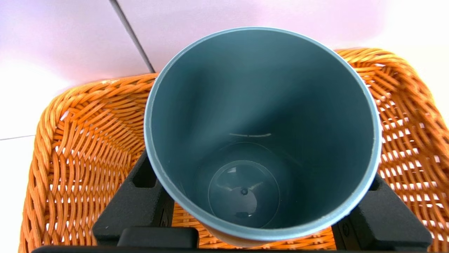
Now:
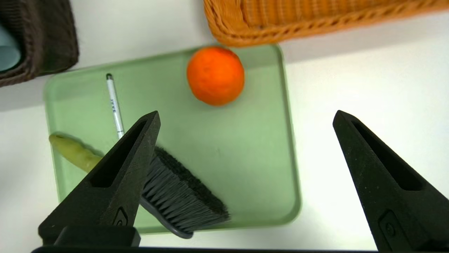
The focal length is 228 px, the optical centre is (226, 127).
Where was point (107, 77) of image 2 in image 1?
out of view
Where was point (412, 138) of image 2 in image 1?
out of view
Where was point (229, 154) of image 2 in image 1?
out of view
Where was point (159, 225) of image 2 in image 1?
out of view
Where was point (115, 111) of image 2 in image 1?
out of view
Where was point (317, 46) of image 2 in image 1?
out of view
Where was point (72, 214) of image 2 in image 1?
on the gripper
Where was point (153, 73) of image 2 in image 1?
out of view
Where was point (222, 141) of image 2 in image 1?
out of view
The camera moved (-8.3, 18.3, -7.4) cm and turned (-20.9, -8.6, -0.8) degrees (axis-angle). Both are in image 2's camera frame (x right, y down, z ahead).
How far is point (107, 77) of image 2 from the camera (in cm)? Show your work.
In image 1: out of view, so can't triangulate
Depth: about 36.3 cm
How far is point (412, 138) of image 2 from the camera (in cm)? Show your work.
In image 1: out of view, so can't triangulate
Depth: about 30.3 cm
